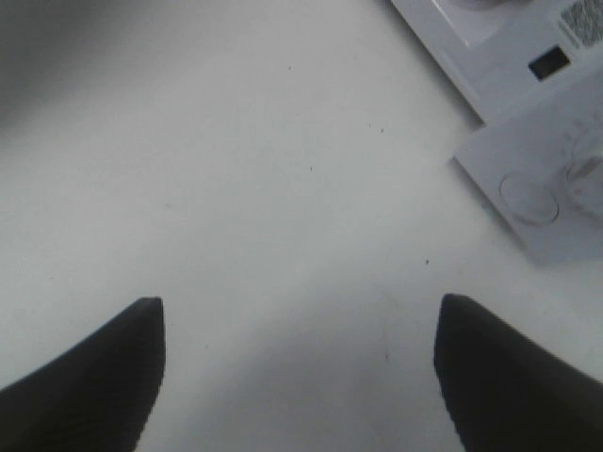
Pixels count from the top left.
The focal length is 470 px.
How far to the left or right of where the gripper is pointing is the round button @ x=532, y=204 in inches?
Around 5.2 in to the right.
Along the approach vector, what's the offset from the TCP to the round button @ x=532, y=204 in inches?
The round button @ x=532, y=204: 5.6 in.
